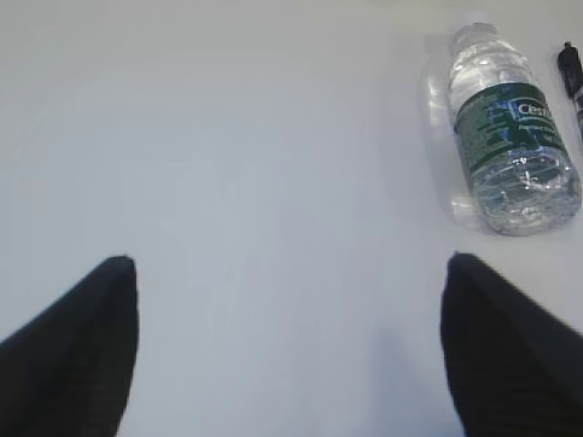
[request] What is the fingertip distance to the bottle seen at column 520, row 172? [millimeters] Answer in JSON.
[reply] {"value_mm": 270}
